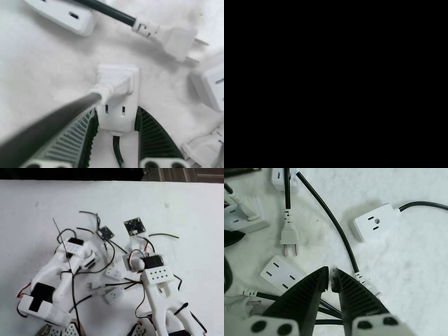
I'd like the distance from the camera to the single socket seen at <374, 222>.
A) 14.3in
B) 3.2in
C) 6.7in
C)
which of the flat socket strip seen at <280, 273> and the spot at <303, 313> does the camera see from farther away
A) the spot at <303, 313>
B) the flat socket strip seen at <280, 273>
B)
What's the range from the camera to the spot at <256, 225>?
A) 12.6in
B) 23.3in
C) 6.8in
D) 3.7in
C)
